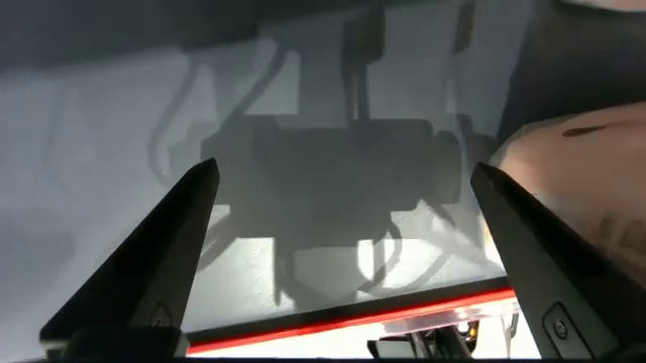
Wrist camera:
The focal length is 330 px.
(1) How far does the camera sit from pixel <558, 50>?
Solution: 15.3 cm
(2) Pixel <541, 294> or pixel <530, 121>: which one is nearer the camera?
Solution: pixel <541, 294>
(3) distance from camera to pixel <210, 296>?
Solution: 16.3 cm
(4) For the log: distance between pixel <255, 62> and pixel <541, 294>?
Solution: 13.5 cm
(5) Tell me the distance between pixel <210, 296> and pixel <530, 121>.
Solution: 17.6 cm
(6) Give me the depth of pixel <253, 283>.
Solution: 16.3 cm
